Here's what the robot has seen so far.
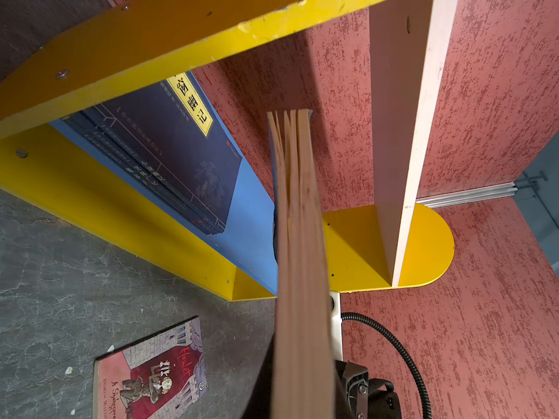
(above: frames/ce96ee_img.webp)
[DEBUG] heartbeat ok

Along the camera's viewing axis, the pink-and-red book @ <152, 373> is 382 millimeters out.
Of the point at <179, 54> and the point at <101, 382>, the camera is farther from the point at <101, 382>.
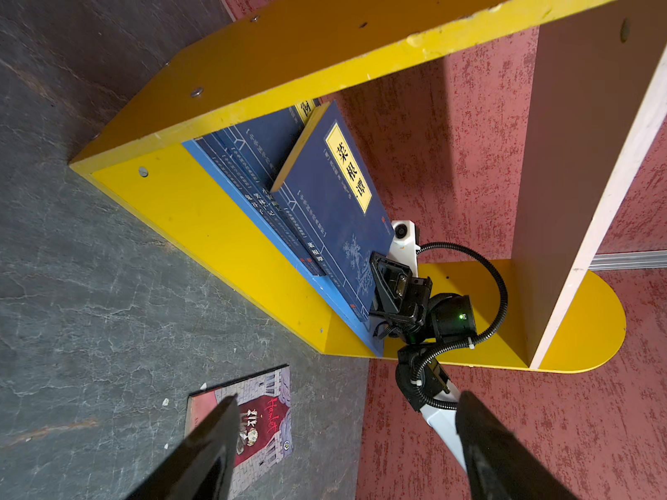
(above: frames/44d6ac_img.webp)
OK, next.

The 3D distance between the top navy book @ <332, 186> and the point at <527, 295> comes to 348 millimeters.
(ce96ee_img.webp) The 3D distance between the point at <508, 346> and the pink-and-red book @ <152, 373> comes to 935 millimeters.
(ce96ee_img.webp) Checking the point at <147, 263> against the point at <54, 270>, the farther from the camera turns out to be the point at <147, 263>.
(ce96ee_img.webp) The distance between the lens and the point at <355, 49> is 475 millimeters.
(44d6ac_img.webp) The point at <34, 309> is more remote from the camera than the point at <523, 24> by 122 millimeters.
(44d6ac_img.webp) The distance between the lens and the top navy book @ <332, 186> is 272 millimeters.
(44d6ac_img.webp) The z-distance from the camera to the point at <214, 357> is 382 millimeters.
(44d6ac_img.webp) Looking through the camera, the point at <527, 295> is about 410 millimeters away.
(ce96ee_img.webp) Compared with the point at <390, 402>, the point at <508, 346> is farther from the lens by 441 millimeters.
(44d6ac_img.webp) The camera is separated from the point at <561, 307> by 279 millimeters.
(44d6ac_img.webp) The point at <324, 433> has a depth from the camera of 616 millimeters.
